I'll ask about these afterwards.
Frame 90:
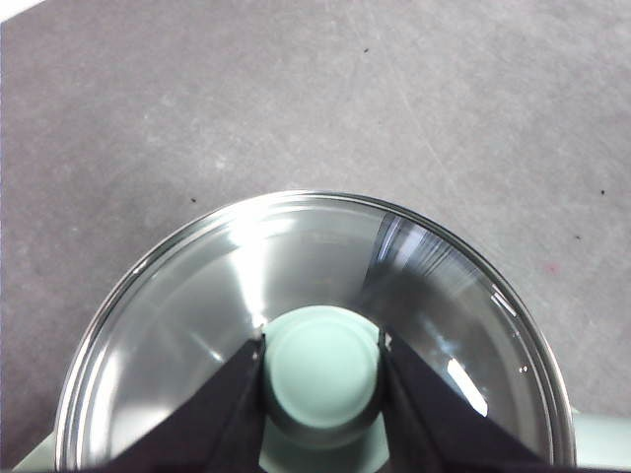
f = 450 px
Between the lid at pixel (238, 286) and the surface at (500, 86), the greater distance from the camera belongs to the surface at (500, 86).
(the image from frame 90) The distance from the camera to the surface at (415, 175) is 36.2 centimetres.
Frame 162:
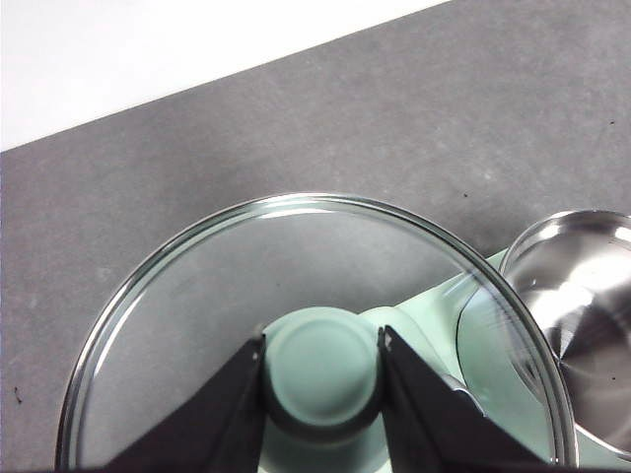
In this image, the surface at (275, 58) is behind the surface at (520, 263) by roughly 28.3 centimetres.
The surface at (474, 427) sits 7.5 centimetres from the camera.
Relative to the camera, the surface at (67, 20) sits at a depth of 41.9 centimetres.
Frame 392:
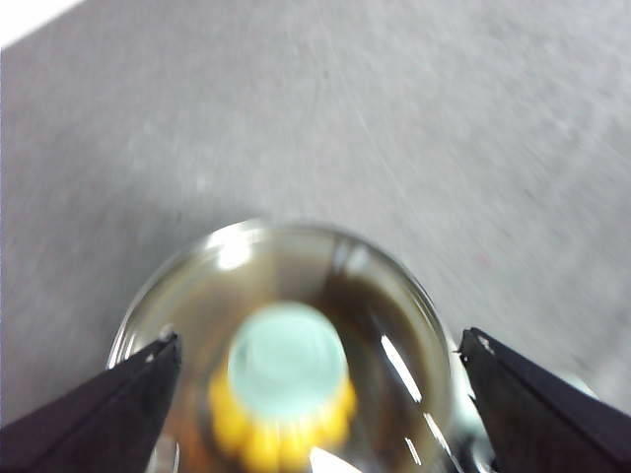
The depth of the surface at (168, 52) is 47.9 centimetres.
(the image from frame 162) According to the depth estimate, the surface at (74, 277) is 42.5 centimetres from the camera.
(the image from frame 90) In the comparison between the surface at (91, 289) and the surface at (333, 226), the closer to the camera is the surface at (333, 226).
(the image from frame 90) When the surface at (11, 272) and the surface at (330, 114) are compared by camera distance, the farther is the surface at (330, 114).
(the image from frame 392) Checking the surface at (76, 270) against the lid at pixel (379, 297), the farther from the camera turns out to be the surface at (76, 270).
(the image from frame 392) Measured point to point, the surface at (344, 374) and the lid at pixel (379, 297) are 5.1 centimetres apart.
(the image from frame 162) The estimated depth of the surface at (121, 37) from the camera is 46.0 centimetres.
